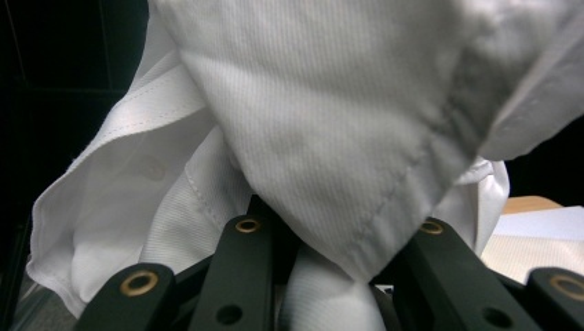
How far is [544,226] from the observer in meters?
0.529

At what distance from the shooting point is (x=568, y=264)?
0.428m

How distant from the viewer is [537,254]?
0.442m

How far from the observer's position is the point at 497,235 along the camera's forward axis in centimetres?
48.6

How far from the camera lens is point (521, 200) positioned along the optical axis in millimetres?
630

